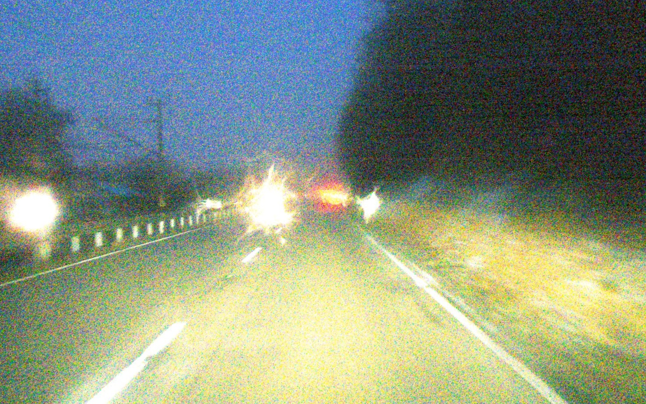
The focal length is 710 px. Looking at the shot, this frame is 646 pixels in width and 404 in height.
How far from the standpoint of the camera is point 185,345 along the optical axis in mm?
7242

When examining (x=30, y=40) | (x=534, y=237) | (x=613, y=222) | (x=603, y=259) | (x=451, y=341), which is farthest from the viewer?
(x=30, y=40)

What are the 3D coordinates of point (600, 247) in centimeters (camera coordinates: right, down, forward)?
(368, 57, 938)

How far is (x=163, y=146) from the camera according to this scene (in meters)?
38.8

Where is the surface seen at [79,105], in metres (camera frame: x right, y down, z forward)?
(-5.54, -2.09, 16.07)

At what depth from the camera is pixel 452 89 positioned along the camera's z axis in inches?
1153

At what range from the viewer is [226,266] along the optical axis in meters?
14.7

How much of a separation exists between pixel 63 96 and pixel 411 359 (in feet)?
39.2

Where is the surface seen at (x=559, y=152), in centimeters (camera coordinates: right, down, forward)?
(574, -114, 1709)

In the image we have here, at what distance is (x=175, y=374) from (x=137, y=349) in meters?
1.05

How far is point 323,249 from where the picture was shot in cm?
1921

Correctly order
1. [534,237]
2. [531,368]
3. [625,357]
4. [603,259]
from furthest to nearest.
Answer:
[534,237]
[603,259]
[531,368]
[625,357]

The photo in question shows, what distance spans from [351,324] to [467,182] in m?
19.2

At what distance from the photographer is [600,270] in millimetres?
8871

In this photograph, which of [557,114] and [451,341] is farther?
[557,114]

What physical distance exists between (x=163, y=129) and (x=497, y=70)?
2171 centimetres

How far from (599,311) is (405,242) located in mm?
12517

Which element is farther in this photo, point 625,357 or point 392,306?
point 392,306

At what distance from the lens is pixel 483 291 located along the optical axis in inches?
418

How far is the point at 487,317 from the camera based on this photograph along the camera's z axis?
8.79m

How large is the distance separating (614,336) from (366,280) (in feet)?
20.4

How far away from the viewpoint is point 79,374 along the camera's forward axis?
6.10m

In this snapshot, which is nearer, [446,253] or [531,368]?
[531,368]
